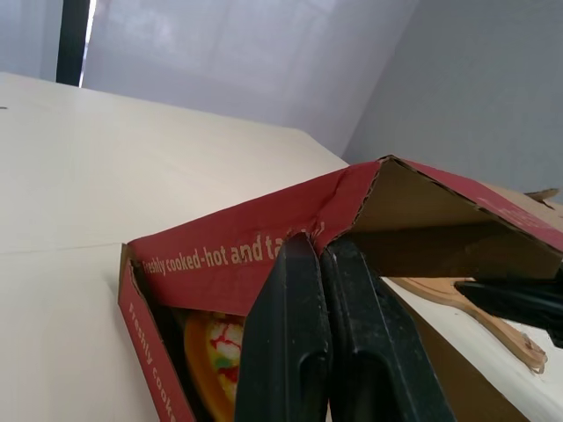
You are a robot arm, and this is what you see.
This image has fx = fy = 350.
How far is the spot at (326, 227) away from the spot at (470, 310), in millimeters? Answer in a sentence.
The spot at (326, 227) and the spot at (470, 310) are 433 mm apart.
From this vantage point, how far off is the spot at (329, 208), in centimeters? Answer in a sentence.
From where the picture was taken, the spot at (329, 208) is about 9.2 cm away.
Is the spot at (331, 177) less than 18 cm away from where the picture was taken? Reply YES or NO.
YES
